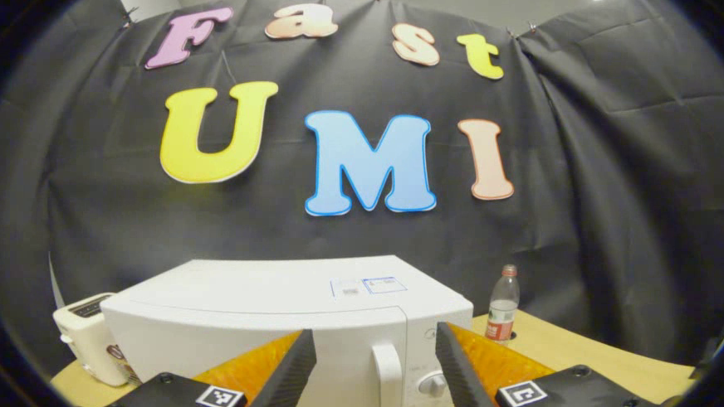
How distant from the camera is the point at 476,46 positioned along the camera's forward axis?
2.839ft

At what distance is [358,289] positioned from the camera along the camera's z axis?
30.7cm

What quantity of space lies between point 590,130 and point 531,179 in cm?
38.1

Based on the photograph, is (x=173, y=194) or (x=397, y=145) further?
(x=397, y=145)

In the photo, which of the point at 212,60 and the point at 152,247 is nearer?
the point at 152,247

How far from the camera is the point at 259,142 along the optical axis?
0.646 m

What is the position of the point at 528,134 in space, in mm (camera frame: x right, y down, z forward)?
(655, -316, 870)

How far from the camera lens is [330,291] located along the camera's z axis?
0.300 m

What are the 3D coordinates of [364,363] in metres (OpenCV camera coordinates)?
(0.001, 0.178, 0.217)

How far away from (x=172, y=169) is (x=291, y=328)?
0.622 meters

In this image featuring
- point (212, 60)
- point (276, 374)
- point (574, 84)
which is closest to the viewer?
point (276, 374)

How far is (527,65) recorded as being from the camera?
3.043 feet

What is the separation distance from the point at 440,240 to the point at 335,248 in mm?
297

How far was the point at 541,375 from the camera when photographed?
65mm

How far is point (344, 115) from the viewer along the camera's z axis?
27.82 inches

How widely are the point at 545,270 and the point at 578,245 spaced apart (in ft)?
0.724

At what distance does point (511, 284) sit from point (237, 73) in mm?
950

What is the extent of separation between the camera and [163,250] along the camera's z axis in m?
0.543

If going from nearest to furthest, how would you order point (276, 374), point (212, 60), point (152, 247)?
point (276, 374) → point (152, 247) → point (212, 60)

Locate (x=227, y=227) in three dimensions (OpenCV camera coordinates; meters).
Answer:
(-0.340, 0.067, 0.609)

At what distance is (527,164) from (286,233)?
2.835 ft

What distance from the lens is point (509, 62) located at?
912 mm

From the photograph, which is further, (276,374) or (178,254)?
(178,254)
